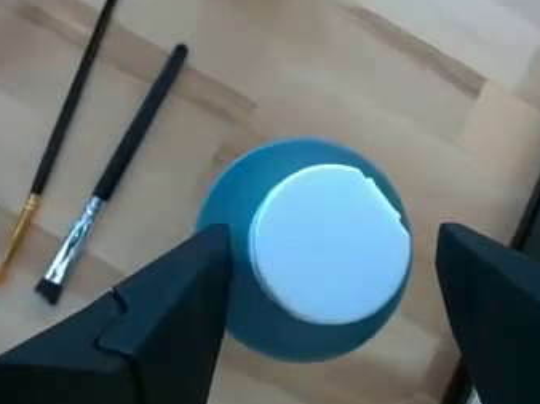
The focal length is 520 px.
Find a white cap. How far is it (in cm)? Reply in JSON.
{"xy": [328, 235], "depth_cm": 9.5}
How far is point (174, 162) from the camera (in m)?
0.25
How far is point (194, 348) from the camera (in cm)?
8.1
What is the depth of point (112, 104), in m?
0.25
